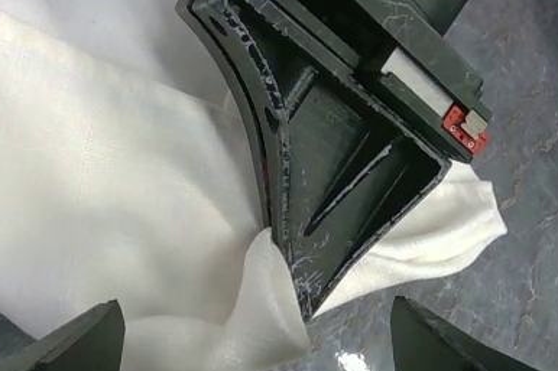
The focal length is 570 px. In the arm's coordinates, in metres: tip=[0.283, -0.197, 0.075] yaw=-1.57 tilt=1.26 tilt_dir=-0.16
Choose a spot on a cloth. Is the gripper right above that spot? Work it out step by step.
Cloth: at (15, 65)
Going straight down, the gripper lands at: (193, 343)
Error right in the image ≈ -0.068 m
Error up in the image ≈ 0.092 m
Image right, in the arm's axes = (cos(yaw), sin(yaw)) = (cos(-1.57), sin(-1.57)) = (0.001, -1.000)
Image up, in the arm's axes = (-sin(yaw), cos(yaw)) = (1.000, 0.001)
Move = error right × image right + error up × image up = -0.068 × (0.001, -1.000) + 0.092 × (1.000, 0.001) = (0.092, 0.068) m
New position = tip + move = (0.283, -0.197) + (0.092, 0.068) = (0.375, -0.129) m
Length of the move = √(0.092² + 0.068²) = 0.114 m
Lined up (within 0.02 m)? 0.114 ≥ 0.02, so no
